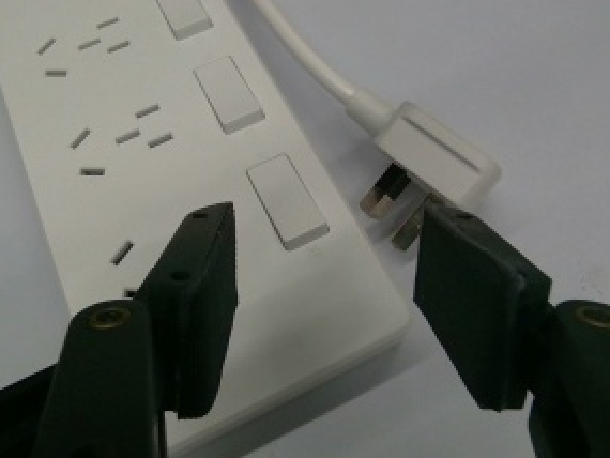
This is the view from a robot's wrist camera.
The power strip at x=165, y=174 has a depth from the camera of 14.5 centimeters.
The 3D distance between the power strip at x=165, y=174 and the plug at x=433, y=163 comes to 8.1 centimeters.
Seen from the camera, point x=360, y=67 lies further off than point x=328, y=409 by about 4.9 centimeters.
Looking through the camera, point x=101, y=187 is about 14.4 centimeters away.
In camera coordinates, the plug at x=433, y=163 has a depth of 13.4 centimeters.
